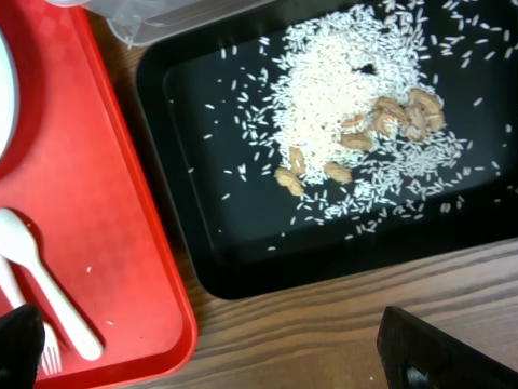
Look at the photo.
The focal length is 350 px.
Out of the white utensil handle at column 80, row 334 and the black tray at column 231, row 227, the TCP is closer to the black tray.
